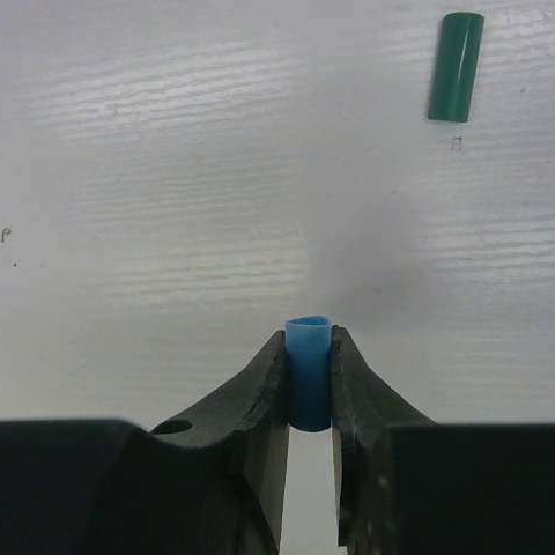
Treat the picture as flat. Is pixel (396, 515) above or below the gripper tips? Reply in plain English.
In the picture, pixel (396, 515) is below the gripper tips.
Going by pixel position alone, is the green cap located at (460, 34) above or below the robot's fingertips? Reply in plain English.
In the picture, the green cap located at (460, 34) is above the robot's fingertips.
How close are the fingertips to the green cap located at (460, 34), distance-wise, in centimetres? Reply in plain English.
The separation between the fingertips and the green cap located at (460, 34) measures 10.4 centimetres.
